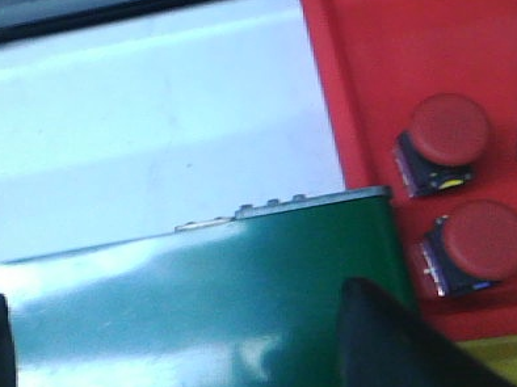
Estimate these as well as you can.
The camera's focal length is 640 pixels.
Tell me: right or left, which direction moves the gripper toward the red plastic tray at (470, 3)?

Right.

From the camera's view, does the red button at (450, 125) sit left or right of the gripper?

Right.

Compared to the red button, which way vertically is the red plastic tray at (470, 3) in the image, down or up?

Up.

Would a 0.21 m advance of the gripper push its fingertips past the spot where they're even with the red plastic tray at (470, 3)?

No.

Would the gripper's fingertips be past the red button after a 0.3 m push forward?

Yes.

